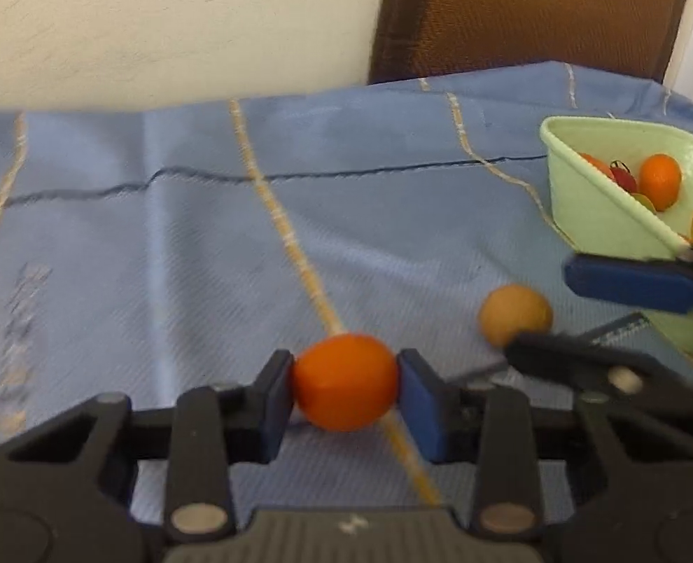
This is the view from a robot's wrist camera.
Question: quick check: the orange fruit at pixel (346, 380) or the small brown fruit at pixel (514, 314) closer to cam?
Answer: The orange fruit

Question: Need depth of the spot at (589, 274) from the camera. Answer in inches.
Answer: 6.8 in

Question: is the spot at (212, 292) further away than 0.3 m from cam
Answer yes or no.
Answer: No

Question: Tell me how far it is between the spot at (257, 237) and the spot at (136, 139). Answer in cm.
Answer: 12.4 cm

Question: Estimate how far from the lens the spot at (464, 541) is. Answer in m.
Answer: 0.058 m

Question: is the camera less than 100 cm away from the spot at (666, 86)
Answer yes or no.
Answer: Yes

